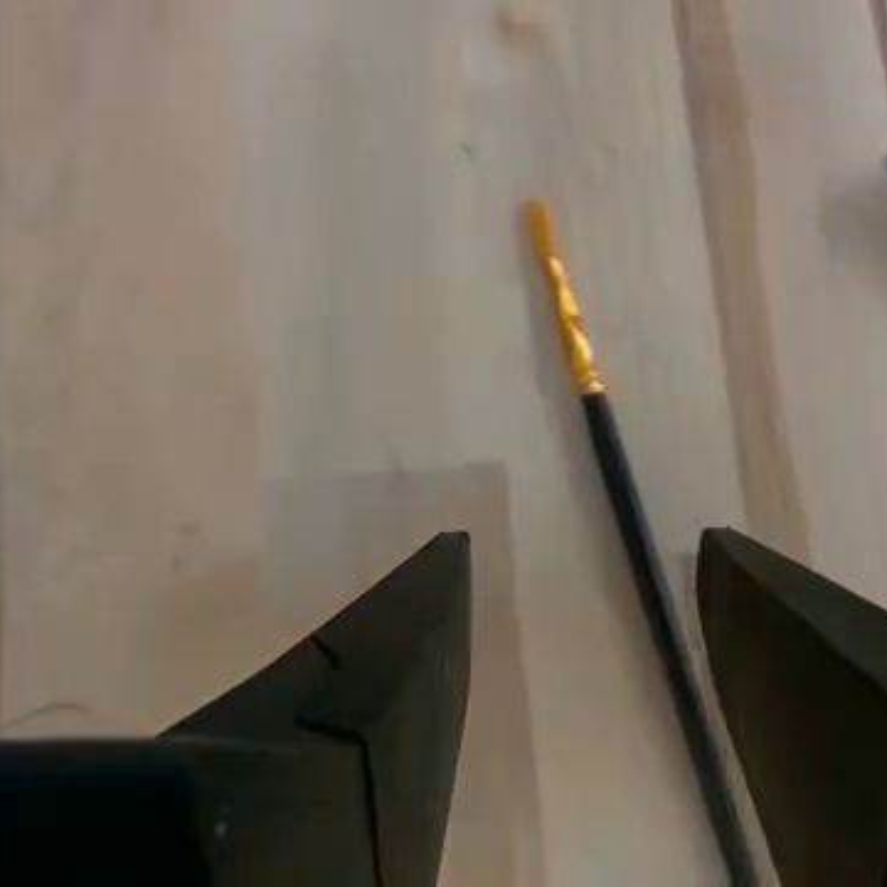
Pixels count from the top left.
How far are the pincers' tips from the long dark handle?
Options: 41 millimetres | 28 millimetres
41 millimetres
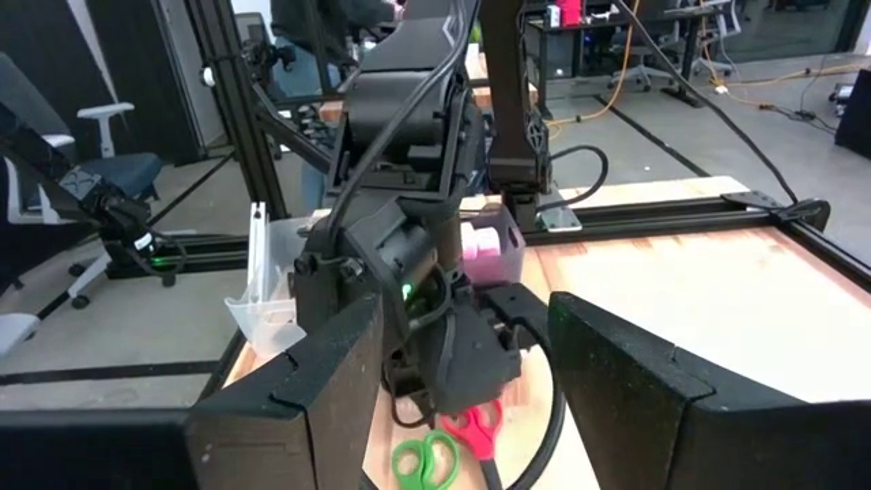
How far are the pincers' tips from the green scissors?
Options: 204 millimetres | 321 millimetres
321 millimetres
